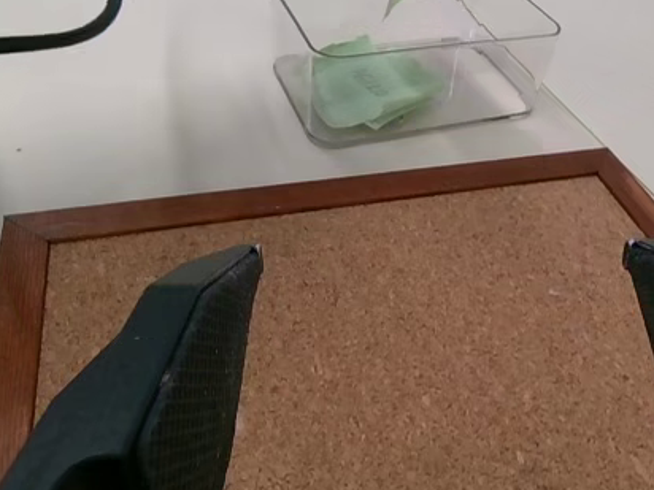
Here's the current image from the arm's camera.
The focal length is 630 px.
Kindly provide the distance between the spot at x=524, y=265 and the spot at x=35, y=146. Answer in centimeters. about 24.5cm
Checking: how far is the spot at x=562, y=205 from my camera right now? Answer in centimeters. about 29.4cm
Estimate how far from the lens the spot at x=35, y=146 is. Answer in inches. about 12.7in
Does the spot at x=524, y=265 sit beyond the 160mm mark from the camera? yep
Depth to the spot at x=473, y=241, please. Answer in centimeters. about 27.3cm
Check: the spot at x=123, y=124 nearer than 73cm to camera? yep
